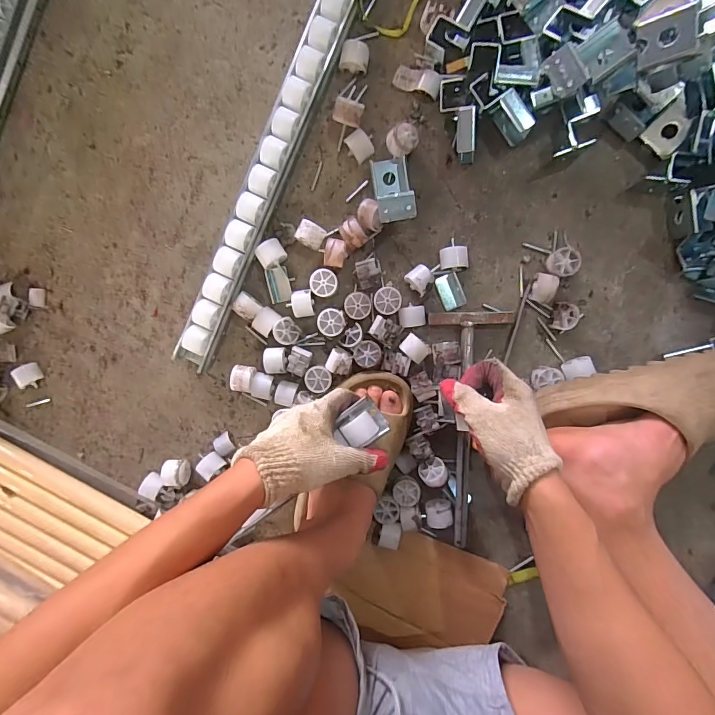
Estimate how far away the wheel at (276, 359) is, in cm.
54.0
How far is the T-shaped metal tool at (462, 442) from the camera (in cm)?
52.0
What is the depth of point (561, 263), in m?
0.488
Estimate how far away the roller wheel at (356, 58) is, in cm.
49.5
